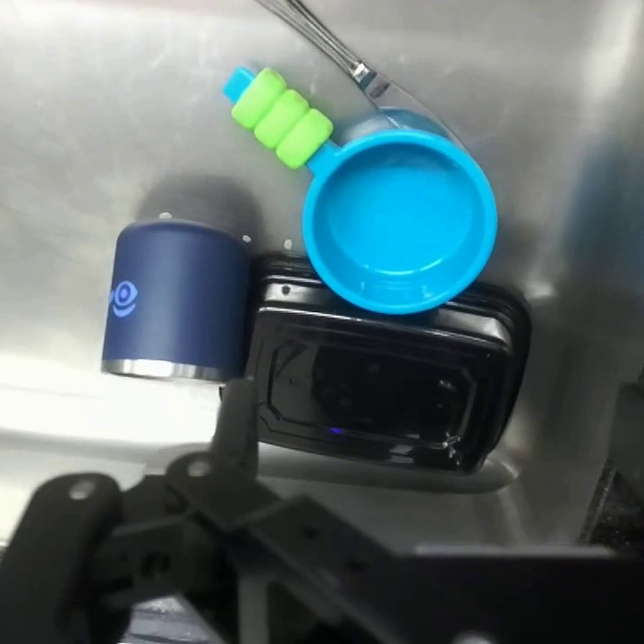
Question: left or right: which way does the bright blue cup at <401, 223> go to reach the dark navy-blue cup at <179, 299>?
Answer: left

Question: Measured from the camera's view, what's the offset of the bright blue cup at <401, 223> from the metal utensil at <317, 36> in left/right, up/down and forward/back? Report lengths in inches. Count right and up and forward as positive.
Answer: (+2.2, -4.0, +2.2)

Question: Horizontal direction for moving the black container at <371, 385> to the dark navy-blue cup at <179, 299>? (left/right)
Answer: left

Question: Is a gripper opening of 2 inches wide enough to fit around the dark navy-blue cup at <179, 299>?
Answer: No.

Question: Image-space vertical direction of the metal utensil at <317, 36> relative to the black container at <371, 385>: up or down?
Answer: up

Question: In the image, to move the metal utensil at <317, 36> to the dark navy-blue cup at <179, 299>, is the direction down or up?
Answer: down

